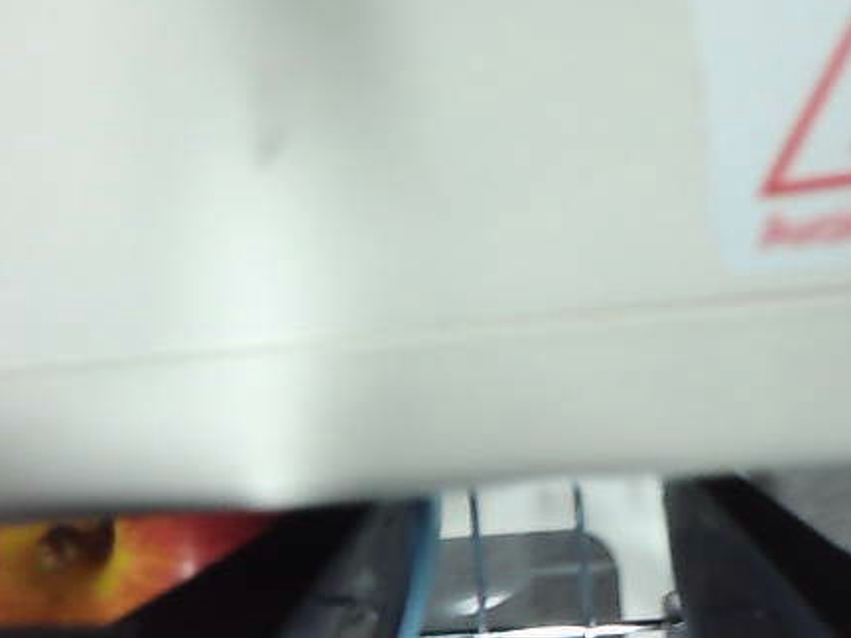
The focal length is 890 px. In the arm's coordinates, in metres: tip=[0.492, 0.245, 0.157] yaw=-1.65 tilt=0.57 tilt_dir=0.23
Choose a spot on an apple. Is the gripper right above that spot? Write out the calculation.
Apple: pixel (18, 568)
Going straight down, the gripper lands at: (544, 460)
Gap right in the image ≈ -0.078 m
Gap up in the image ≈ -0.016 m
Image right, in the arm's axes = (cos(yaw), sin(yaw)) = (cos(-1.65), sin(-1.65)) = (-0.079, -0.997)
Image up, in the arm's axes = (-sin(yaw), cos(yaw)) = (0.997, -0.079)
Move = gap right × image right + gap up × image up = -0.078 × (-0.079, -0.997) + (-0.016) × (0.997, -0.079) = (-0.010, 0.079) m
Goal = tip + move = (0.492, 0.245) + (-0.010, 0.079) = (0.482, 0.324) m
Length of the move = √((-0.010)² + 0.079²) = 0.080 m
Lined up (within 0.02 m)? 0.080 ≥ 0.02, so no
